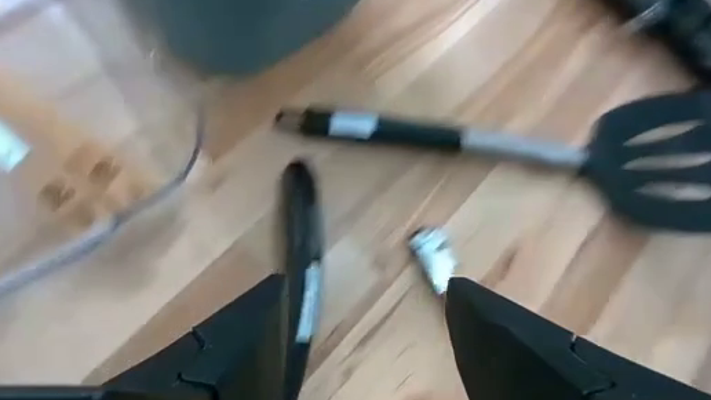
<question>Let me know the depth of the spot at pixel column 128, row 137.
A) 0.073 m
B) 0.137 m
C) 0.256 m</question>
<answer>C</answer>
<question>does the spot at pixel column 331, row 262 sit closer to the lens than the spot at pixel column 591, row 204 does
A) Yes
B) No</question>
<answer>A</answer>
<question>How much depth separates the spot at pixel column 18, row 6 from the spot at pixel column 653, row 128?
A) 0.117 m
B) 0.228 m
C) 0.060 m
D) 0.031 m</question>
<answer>A</answer>
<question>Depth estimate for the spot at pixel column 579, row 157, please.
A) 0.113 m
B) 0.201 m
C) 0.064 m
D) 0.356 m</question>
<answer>D</answer>
